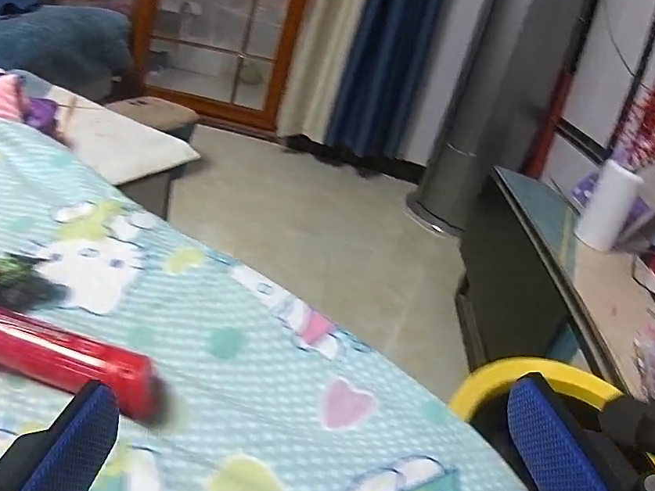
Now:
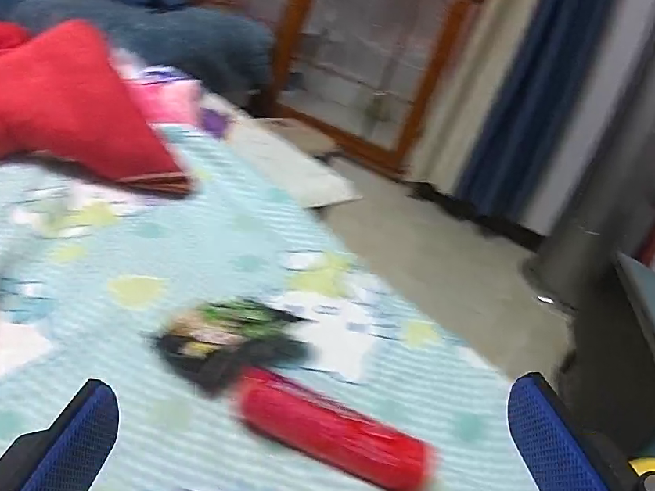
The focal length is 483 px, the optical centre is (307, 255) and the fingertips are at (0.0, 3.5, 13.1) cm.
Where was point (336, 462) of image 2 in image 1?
[61, 385]
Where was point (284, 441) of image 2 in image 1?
[18, 372]
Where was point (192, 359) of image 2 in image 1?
out of view
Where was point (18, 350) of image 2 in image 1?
out of view
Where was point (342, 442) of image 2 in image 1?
[56, 363]
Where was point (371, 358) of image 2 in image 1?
[127, 289]
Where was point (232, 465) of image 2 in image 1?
out of view
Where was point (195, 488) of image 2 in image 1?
out of view
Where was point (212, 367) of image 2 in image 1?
out of view
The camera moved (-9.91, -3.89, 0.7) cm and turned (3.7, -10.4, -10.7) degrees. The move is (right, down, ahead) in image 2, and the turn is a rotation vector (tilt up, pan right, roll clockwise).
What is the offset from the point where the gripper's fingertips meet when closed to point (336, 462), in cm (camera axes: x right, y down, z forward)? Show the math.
Match in image 1: (61, 385)
Lens distortion: too large to triangulate
Depth ~ 20.2 cm
Right of the camera ~ 1.3 cm
Down from the camera ~ 9.3 cm
Offset = (right, down, depth) - fingertips = (1.3, 9.3, 20.2) - (0.0, 3.5, 13.1) = (1.3, 5.8, 7.1) cm
Between the fingers? no
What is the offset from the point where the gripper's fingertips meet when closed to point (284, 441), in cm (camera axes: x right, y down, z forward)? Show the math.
Match in image 1: (18, 372)
Lens distortion: too large to triangulate
Depth ~ 21.7 cm
Right of the camera ~ -1.1 cm
Down from the camera ~ 8.8 cm
Offset = (right, down, depth) - fingertips = (-1.1, 8.8, 21.7) - (0.0, 3.5, 13.1) = (-1.1, 5.3, 8.6) cm
Between the fingers? no
